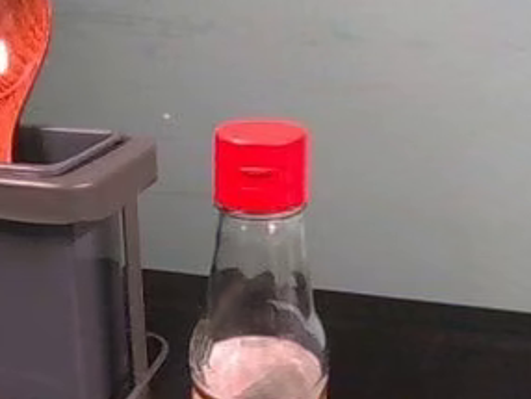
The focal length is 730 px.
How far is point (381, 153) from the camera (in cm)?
77.3
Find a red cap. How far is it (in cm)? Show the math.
Position in the image: (260, 175)
Endpoints: (216, 167), (307, 167)
Size in pixels = 307 − 216 = 91 px
Physical size ≈ 2.7 cm
Distance = focal length × physical size ÷ size in pixels = 730 × 2.7 ÷ 91 = 21.7 cm
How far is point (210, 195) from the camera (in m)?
0.840
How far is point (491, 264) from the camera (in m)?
0.787
